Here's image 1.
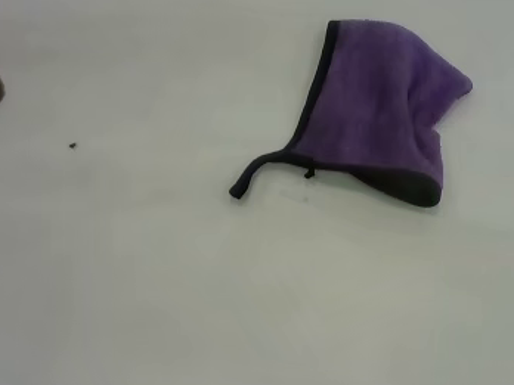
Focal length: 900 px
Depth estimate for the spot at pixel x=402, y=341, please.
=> Roughly 50.4 cm.
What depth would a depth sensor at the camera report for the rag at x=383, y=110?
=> Roughly 57.1 cm.
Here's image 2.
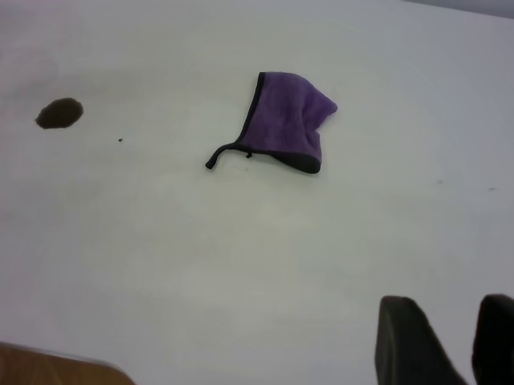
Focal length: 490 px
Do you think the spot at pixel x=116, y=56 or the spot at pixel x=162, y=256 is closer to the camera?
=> The spot at pixel x=162, y=256.
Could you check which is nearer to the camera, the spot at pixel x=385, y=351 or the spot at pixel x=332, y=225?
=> The spot at pixel x=385, y=351.
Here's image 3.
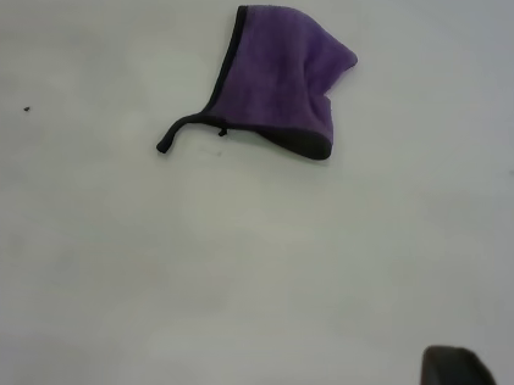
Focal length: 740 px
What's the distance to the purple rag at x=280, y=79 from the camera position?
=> Roughly 57.3 cm.
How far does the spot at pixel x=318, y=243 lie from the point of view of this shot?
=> Roughly 52.5 cm.
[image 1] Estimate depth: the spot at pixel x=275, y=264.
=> Roughly 53.1 cm.
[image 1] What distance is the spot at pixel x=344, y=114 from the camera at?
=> Roughly 57.5 cm.
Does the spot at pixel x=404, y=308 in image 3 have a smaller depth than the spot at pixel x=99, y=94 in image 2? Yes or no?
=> Yes.
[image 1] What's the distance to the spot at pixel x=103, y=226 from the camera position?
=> Roughly 54.7 cm.
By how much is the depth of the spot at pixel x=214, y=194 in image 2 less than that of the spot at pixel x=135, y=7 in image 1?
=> 10.3 cm.
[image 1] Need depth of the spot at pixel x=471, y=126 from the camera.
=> Roughly 58.6 cm.
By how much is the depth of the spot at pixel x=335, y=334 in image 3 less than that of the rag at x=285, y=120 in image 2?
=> 7.8 cm.
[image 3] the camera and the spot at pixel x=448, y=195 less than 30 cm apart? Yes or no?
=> No.
